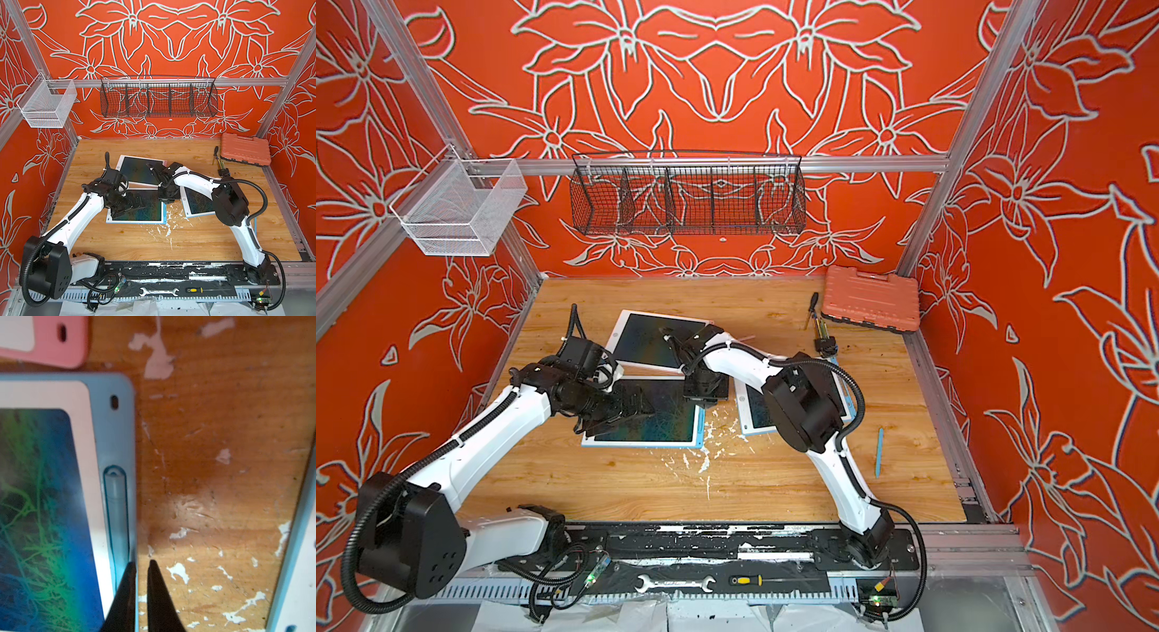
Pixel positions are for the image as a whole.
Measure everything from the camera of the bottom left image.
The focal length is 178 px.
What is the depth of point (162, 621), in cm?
6.0
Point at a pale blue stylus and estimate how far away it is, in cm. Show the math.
Location: (116, 502)
Edge pixels: (108, 523), (128, 521)
Apparent size = sqrt((128 - 108)**2 + (523 - 521)**2) = 20 px
Actual size ~ 1.0 cm
Distance = focal length * actual size / apparent size = 178 * 1.0 / 20 = 8.9 cm
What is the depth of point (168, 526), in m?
0.09
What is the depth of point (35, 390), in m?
0.07
